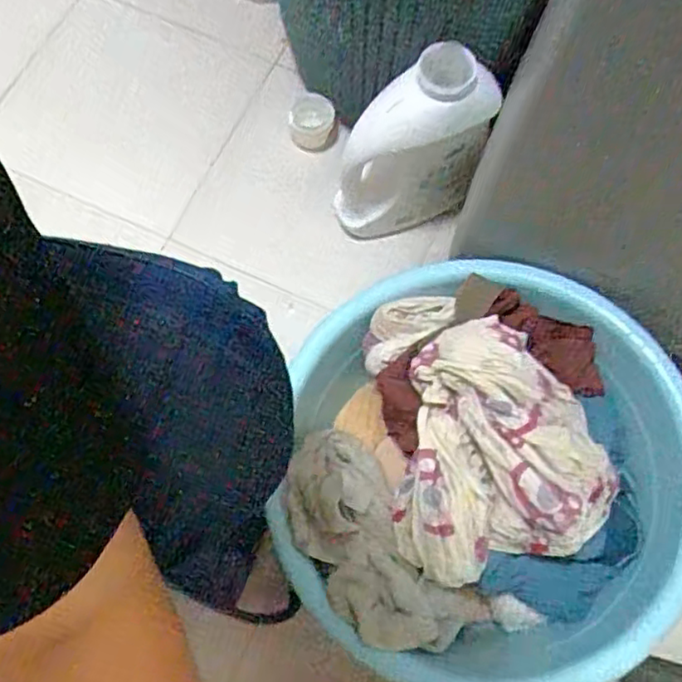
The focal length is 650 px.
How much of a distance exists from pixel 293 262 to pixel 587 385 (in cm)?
47.3

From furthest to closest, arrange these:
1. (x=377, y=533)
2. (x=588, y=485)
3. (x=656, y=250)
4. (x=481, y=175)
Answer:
1. (x=481, y=175)
2. (x=656, y=250)
3. (x=377, y=533)
4. (x=588, y=485)

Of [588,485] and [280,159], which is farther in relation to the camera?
[280,159]

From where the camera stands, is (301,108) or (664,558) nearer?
(664,558)

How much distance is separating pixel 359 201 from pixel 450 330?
0.863 ft

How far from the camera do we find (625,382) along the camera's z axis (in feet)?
1.994

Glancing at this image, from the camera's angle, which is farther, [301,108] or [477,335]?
[301,108]

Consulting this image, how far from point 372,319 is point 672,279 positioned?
0.992 ft

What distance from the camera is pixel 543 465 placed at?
51.2 centimetres

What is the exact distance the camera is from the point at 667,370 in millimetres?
585

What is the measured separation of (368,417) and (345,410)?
27 mm

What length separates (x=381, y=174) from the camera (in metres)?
0.716

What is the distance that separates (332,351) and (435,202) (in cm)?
24.7

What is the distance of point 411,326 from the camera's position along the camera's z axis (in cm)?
61.1

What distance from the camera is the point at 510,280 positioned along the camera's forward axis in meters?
0.632

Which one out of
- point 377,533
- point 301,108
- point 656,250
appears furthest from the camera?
point 301,108

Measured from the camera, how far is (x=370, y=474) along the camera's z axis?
584 mm

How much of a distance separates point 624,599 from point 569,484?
126mm

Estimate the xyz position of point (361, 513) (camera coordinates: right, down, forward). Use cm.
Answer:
(1.8, 14.9, 56.6)

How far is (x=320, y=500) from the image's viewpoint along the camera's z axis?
0.559 metres

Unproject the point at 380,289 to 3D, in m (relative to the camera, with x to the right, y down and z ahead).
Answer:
(0.039, -0.052, 0.656)

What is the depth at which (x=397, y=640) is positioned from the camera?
0.529 m

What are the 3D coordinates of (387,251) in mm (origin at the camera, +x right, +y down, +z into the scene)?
(60, -117, 860)
